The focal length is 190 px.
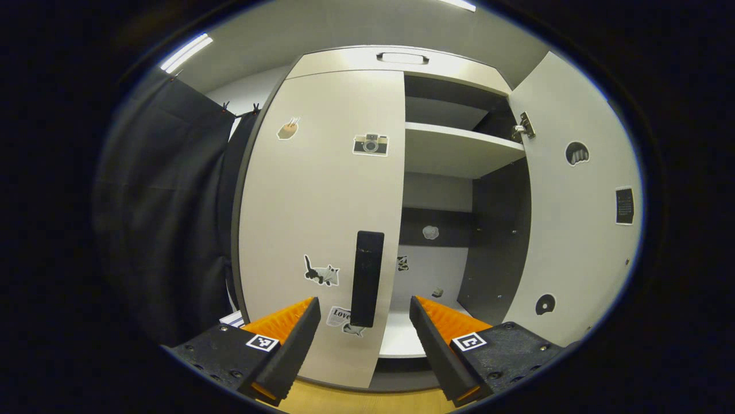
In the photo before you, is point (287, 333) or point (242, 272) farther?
point (242, 272)

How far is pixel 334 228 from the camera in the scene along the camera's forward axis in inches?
9.60

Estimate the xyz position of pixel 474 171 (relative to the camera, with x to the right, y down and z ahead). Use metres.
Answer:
(0.290, -0.118, 0.423)

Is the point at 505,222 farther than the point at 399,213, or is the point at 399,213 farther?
the point at 505,222

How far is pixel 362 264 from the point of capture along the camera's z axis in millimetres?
200

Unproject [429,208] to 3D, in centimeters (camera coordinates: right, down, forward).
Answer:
(19.1, -0.4, 53.2)

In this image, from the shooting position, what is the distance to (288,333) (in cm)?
8.0

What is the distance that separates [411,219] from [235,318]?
2.133ft

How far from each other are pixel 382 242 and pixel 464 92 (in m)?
0.403

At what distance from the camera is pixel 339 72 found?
0.869 ft

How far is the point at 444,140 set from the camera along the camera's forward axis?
0.278 meters

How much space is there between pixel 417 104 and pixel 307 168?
323mm

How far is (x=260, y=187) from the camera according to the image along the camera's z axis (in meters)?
0.258

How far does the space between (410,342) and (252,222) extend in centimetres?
41.9

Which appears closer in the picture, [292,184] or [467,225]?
[292,184]

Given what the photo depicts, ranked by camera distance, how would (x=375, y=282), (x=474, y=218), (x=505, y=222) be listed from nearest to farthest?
(x=375, y=282)
(x=505, y=222)
(x=474, y=218)

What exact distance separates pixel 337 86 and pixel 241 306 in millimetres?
506

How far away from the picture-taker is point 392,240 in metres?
0.235

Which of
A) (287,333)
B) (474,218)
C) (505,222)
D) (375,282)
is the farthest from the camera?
(474,218)

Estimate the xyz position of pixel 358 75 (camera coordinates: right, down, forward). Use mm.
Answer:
(-15, -289, 261)

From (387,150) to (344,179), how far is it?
0.248 ft

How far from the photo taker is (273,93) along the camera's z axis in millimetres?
273

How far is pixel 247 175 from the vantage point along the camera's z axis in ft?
0.858
